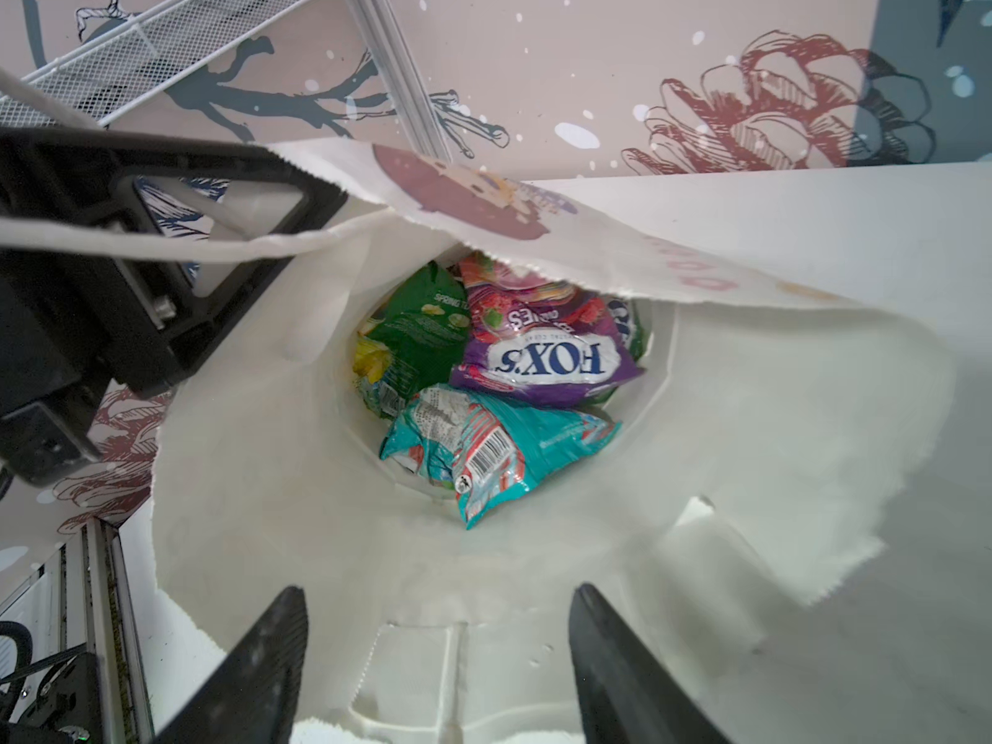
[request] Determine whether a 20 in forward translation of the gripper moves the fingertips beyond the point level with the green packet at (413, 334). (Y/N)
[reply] Y
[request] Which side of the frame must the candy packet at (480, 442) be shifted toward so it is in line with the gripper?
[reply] left
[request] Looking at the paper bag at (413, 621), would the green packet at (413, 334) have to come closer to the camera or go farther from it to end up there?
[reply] closer
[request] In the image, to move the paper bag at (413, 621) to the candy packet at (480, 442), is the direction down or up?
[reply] up
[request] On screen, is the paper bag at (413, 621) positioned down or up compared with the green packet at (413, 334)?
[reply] down
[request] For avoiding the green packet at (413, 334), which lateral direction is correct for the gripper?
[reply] right
